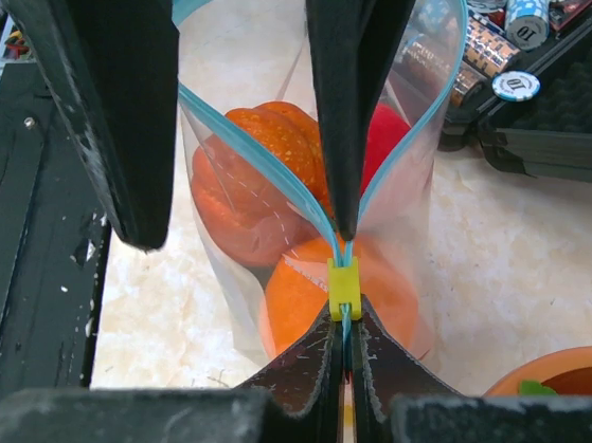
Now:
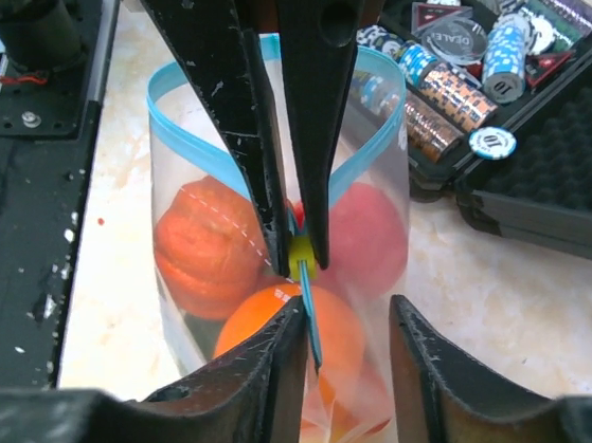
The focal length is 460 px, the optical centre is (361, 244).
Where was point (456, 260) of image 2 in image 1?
[482, 206]
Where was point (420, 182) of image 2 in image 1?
[444, 127]
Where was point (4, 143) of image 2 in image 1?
[46, 103]
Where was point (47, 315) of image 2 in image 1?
[87, 258]
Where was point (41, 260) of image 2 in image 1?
[82, 209]
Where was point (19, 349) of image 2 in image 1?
[64, 288]
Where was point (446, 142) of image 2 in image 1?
[468, 85]
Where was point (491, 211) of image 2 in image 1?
[515, 148]
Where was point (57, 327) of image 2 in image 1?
[97, 268]
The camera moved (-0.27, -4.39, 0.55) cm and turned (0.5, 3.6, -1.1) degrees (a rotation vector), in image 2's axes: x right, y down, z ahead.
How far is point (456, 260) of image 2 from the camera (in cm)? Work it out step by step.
Match in image 1: (482, 206)
Lens distortion: small
With the camera's turn undone = (482, 206) rotated by (-0.5, -3.6, 1.1) degrees = (452, 213)
Disparity in y = 213 - 260 = -47 px
Pixels from centre = 213 - 244 = -31 px
Depth = (focal length * move down - pixels from centre * move ahead) / disparity = (460 * (-4.39) - (-31) * 0.55) / (-47) = (-2019.4 - (-17.05)) / (-47) = -2002.35 / (-47) = 42.6 cm
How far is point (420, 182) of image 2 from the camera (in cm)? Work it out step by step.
Match in image 1: (444, 127)
Lens distortion: small
With the camera's turn undone = (444, 127) rotated by (-0.5, -3.6, 1.1) degrees = (416, 134)
Disparity in y = 134 - 182 = -48 px
Pixels from centre = 134 - 244 = -110 px
Depth = (focal length * move down - pixels from centre * move ahead) / disparity = (460 * (-4.39) - (-110) * 0.55) / (-48) = (-2019.4 - (-60.5)) / (-48) = -1958.9 / (-48) = 40.8 cm
